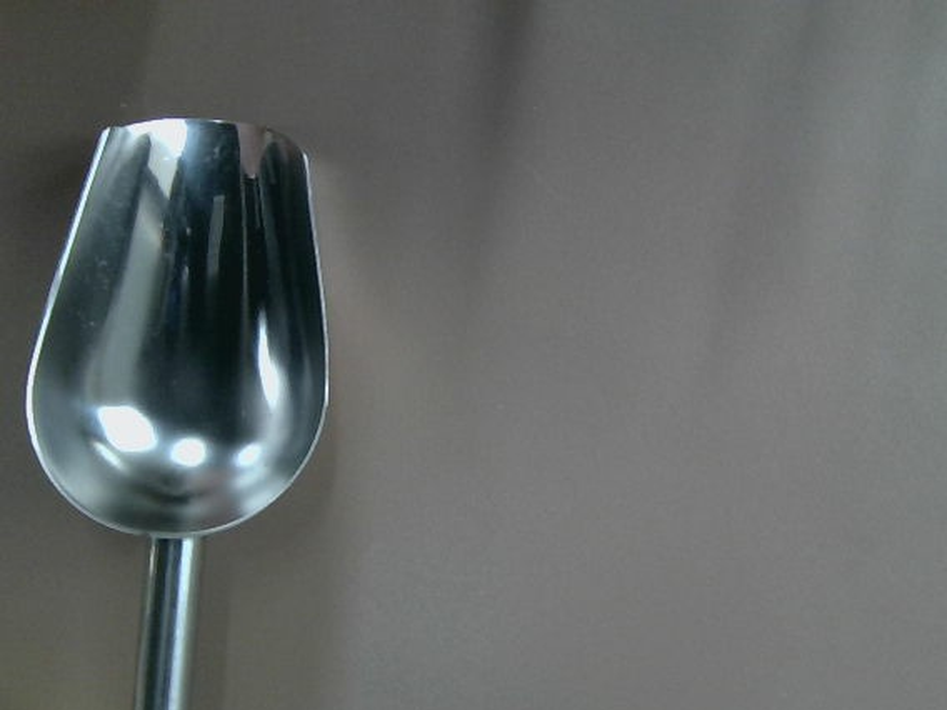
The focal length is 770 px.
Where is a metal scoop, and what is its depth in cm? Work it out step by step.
Location: (175, 392)
Opposite edges: (28, 419), (287, 488)
Size in pixels = √((287 - 28)² + (488 - 419)²) = 268 px
Real size ≈ 8.7 cm
Depth = focal length · real size / size in pixels = 770 · 8.7 / 268 = 25.0 cm
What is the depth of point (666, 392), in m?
0.306
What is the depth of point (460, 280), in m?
0.296
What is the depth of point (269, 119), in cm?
28.4
